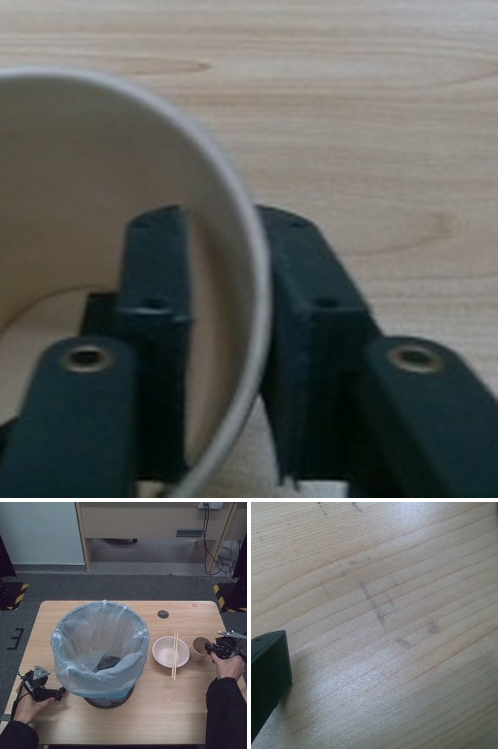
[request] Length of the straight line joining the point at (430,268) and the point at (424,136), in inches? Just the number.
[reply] 1.9
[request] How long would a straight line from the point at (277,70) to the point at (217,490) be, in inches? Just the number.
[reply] 5.5
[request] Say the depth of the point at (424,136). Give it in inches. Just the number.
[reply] 8.1
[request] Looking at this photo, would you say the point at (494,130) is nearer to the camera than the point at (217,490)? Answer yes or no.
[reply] No
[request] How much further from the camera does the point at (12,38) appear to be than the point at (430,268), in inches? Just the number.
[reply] 1.7
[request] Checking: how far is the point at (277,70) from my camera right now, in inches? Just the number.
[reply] 8.6
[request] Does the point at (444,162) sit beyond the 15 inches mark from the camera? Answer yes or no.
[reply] No
